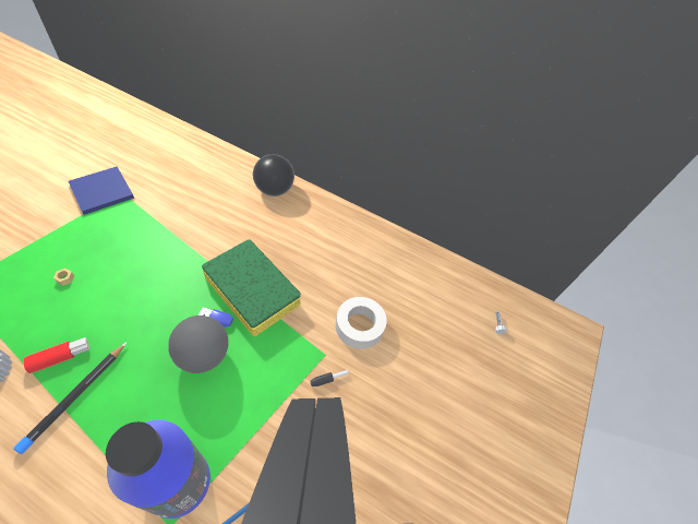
- Can you tell how far the ball near (197,344) is from the camera? Use a full sentence.
- The z-distance from the camera to the ball near (197,344) is 38.8 cm.
- distance camera the pencil near (67,402)
Use a full sentence.
- The camera sees the pencil near (67,402) at a depth of 38.7 cm.
- Is the plug near (326,378) in excess of 60 cm from the lens? Write 1 for yes and 0 for no.
- 0
- Could you estimate how much farther the sponge near (252,286) is from the camera than the bottle near (156,468)? Use a full sentence.
- Relative to the bottle near (156,468), the sponge near (252,286) is further back by 19.3 cm.
- How far does the camera sit from the spot at (103,481)? Use a full sentence.
- In this image, the depth of the spot at (103,481) is roughly 36.1 cm.
- Please tell me whether the spot at (177,465) or the spot at (662,179) is farther from the camera. Use a full sentence.
- Looking at the spot at (177,465) and the spot at (662,179), the one further back is the spot at (662,179).
